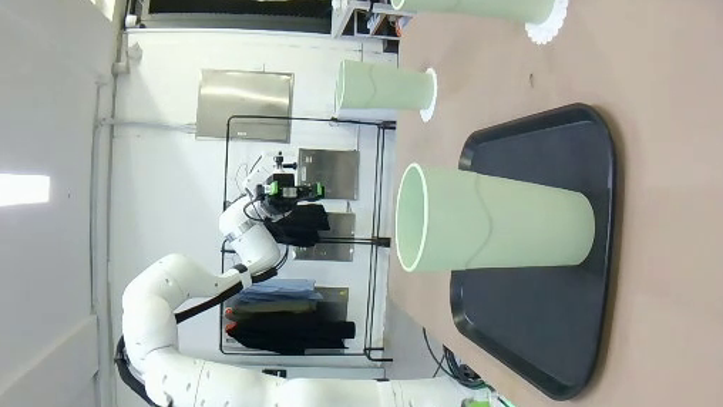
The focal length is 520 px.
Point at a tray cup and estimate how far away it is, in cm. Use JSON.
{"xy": [498, 219], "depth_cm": 37.6}
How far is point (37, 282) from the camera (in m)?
3.07
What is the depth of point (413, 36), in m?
0.95
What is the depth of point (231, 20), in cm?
422.1
